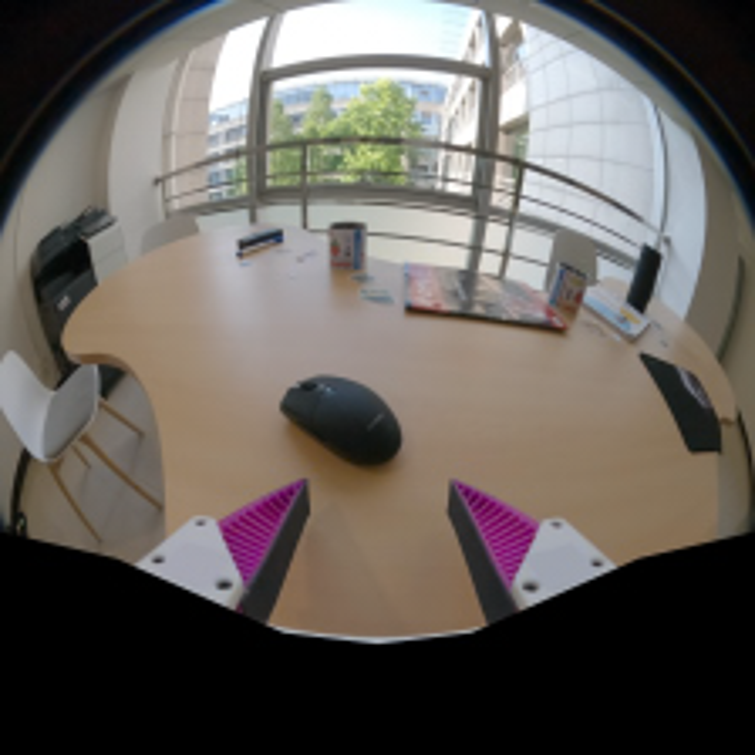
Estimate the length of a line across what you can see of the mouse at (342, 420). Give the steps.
Actual size ≈ 5.4 cm
Edge pixels: (327, 442), (367, 387)
Apparent size = √((367 - 327)² + (442 - 387)²) = 68 px
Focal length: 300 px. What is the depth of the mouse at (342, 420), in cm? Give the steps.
Distance from the camera = focal length · actual size / apparent size = 300 · 5.4 / 68 = 23.8 cm
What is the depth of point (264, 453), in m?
0.227
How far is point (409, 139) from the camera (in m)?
1.272
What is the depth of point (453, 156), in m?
1.343
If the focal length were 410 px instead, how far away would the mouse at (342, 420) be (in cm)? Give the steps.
Distance from the camera = focal length · actual size / apparent size = 410 · 5.4 / 68 = 32.6 cm
